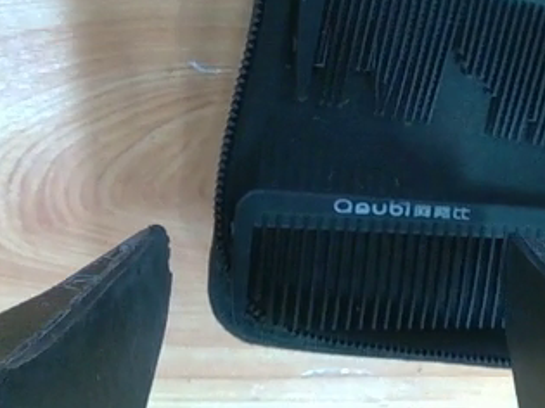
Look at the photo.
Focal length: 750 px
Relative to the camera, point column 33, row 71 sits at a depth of 16.1 cm.
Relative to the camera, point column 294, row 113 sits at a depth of 15.3 cm.
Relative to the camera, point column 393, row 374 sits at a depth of 20.4 cm.
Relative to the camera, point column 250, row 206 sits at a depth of 15.2 cm.
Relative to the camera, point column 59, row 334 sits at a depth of 9.4 cm.
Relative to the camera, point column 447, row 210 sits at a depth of 16.1 cm.
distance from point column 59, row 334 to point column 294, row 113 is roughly 7.4 cm
